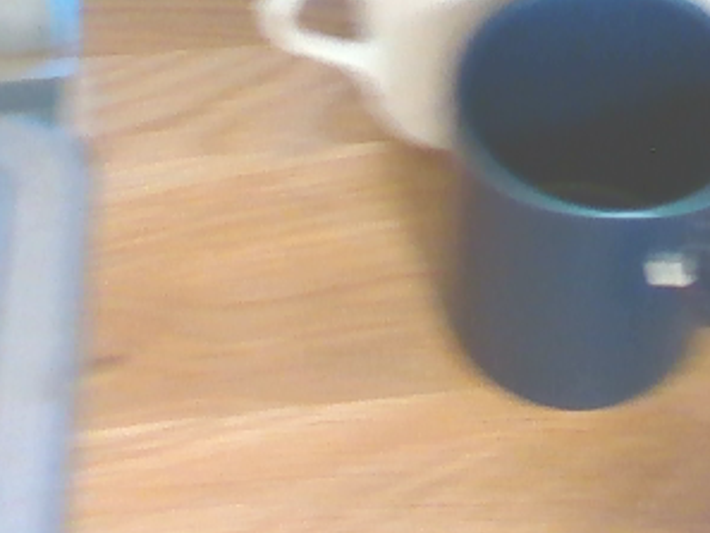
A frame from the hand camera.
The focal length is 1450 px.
Pixel (283, 70) appears at a camera distance of 476 mm.
Looking through the camera, pixel (92, 75) is about 477 mm away.
Seen from the camera, pixel (204, 185) lies at a depth of 449 mm.
The camera sees pixel (338, 331) at a depth of 417 mm.
